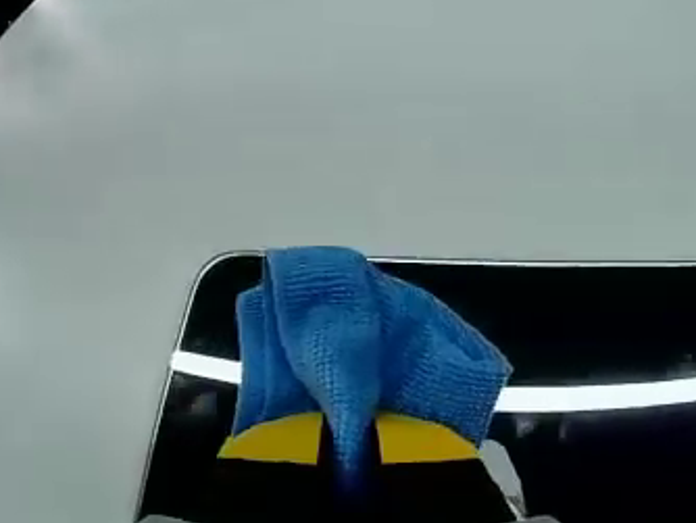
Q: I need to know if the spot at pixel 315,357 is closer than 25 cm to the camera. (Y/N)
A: Y
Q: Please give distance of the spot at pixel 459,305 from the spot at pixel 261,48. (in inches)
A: Around 8.2 in
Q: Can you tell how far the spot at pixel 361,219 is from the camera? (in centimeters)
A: Around 17.6 cm
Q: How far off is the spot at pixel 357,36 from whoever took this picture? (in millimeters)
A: Around 239 mm
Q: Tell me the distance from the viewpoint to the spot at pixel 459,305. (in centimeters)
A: Around 14.6 cm
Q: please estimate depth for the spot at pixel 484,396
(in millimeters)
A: Around 110 mm
